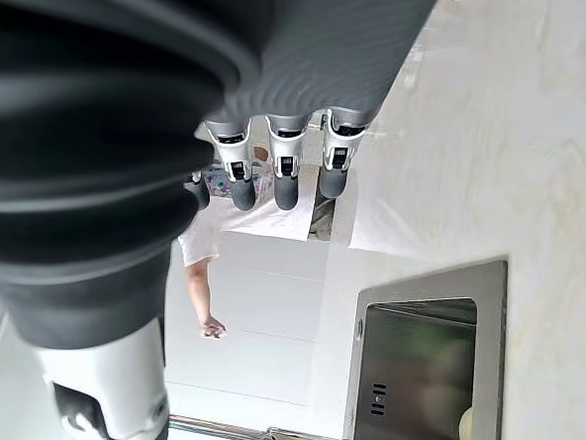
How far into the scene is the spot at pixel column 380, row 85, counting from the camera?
Approximately 96 millimetres.
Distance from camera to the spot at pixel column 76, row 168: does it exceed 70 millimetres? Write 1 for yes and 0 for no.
0
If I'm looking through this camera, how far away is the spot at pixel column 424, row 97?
Approximately 423 millimetres.
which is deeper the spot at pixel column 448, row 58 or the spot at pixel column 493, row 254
The spot at pixel column 448, row 58.
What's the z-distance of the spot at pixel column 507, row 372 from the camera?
Approximately 177 millimetres.
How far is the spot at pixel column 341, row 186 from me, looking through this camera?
Approximately 189 millimetres.
